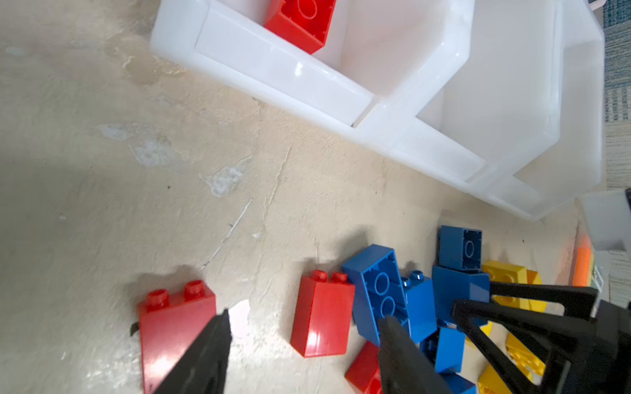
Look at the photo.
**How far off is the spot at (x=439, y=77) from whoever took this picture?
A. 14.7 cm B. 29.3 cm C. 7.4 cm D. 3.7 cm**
A

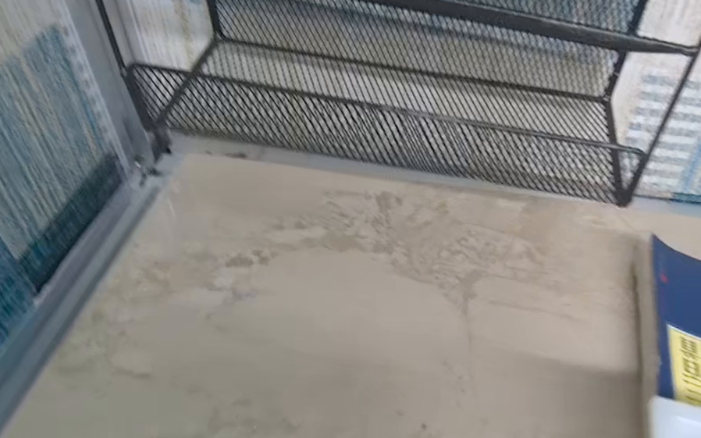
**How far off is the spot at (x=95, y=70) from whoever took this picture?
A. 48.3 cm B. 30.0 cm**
A

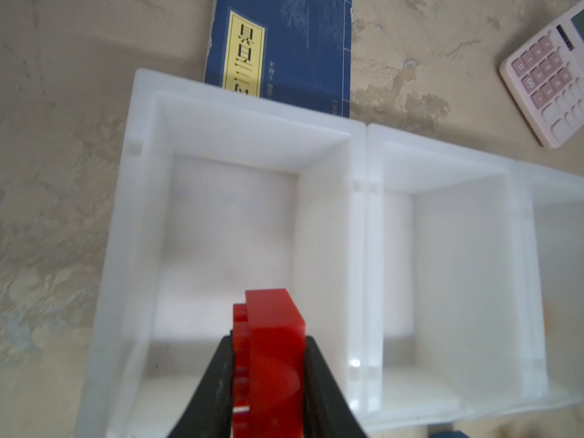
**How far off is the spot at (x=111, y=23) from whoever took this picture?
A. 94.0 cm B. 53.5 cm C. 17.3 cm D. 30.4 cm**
C

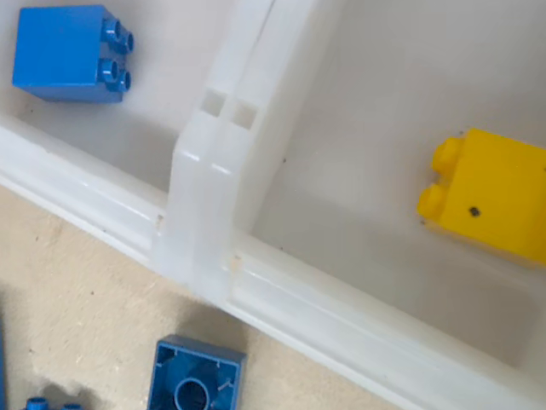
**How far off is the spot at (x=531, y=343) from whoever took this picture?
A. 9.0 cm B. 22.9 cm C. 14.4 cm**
B

